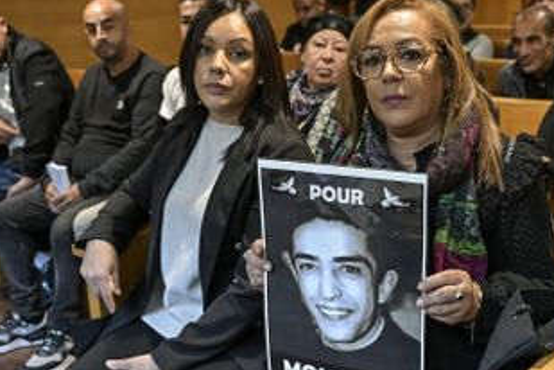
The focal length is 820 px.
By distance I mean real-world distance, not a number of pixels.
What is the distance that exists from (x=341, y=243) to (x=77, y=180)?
2.22 meters

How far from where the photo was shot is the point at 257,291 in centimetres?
162

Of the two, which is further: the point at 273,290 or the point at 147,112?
the point at 147,112

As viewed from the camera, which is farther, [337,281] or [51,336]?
[51,336]

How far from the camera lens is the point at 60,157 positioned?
340 centimetres

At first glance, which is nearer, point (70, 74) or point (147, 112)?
point (147, 112)

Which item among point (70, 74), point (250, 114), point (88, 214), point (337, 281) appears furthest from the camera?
point (70, 74)

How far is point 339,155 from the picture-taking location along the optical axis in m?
1.61

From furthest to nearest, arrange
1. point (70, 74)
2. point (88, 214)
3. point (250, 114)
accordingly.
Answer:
point (70, 74), point (88, 214), point (250, 114)

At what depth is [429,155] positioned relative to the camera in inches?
58.5

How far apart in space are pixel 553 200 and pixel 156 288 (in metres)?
1.08

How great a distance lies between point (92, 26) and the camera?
10.6ft

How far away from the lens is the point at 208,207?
1778 millimetres

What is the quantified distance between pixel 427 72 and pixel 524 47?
184cm

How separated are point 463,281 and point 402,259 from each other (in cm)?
10

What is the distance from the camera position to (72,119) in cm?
341

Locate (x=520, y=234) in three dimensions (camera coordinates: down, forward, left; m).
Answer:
(0.08, 1.38, -0.42)

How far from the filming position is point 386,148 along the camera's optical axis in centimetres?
153

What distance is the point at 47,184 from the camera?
329cm

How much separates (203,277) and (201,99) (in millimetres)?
394

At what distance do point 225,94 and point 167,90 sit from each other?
4.61ft

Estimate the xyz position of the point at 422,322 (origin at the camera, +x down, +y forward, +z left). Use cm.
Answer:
(21, 126, -23)

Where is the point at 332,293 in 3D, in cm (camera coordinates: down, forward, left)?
(18, 134, -9)
